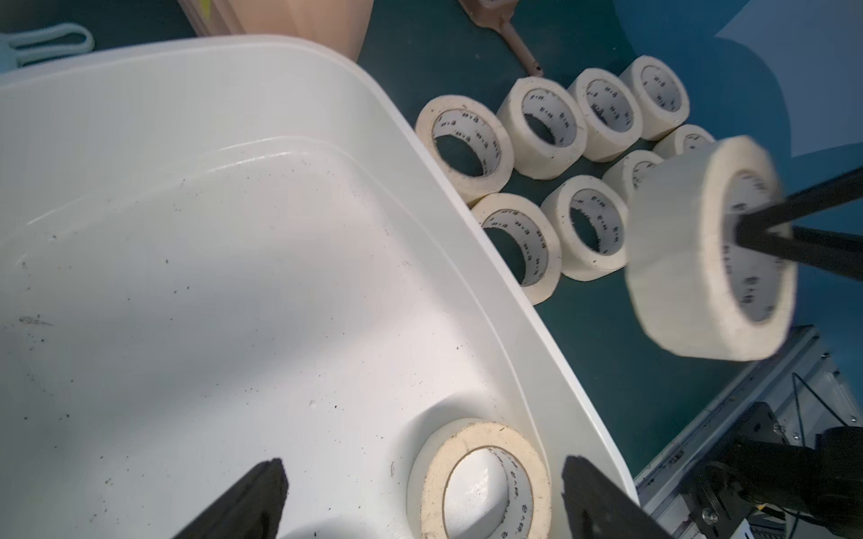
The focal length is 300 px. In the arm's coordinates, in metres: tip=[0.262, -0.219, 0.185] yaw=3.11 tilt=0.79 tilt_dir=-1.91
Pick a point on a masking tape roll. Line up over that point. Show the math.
Masking tape roll: pixel (508, 212)
Spot straight below the gripper: (366, 402)
Gap right in the image ≈ 0.135 m
Gap up in the image ≈ 0.174 m
Image right, in the arm's axes = (cos(yaw), sin(yaw)) = (cos(3.11), sin(3.11)) = (-1.000, 0.032)
Image up, in the arm's axes = (-sin(yaw), cos(yaw)) = (-0.032, -1.000)
Move = gap right × image right + gap up × image up = 0.135 × (-1.000, 0.032) + 0.174 × (-0.032, -1.000) = (-0.141, -0.170) m
New position = tip + move = (0.262, -0.219) + (-0.141, -0.170) = (0.121, -0.389) m
Distance to move = √((-0.141)² + (-0.170)²) = 0.221 m
Lined up before the move (within 0.02 m)? 0.221 ≥ 0.02, so no
